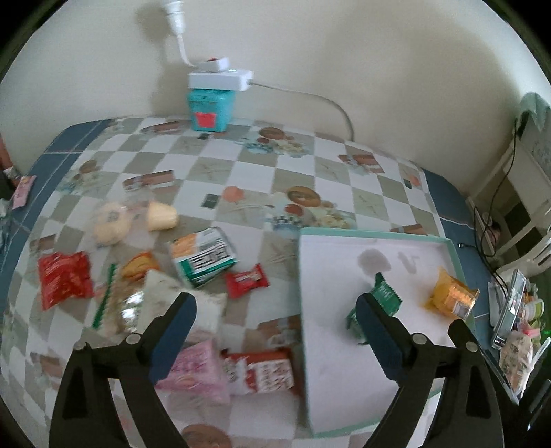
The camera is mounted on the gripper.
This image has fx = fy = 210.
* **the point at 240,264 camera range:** 24.3 centimetres
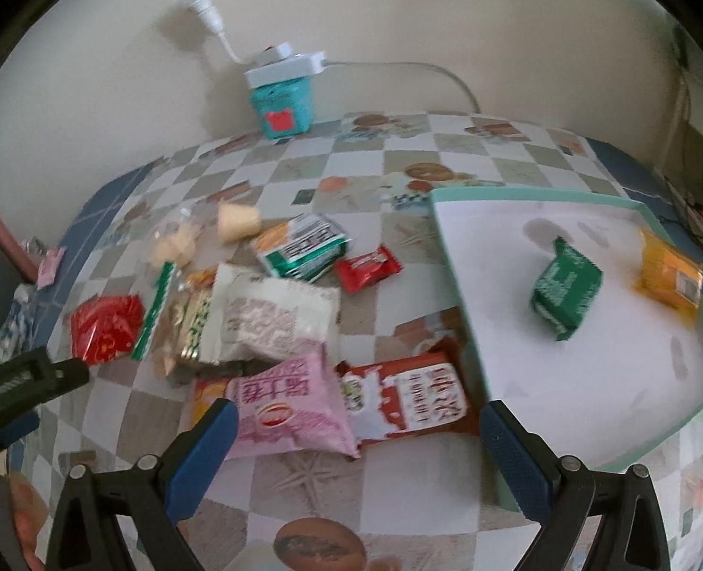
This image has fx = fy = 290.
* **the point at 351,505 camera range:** 12.6 centimetres
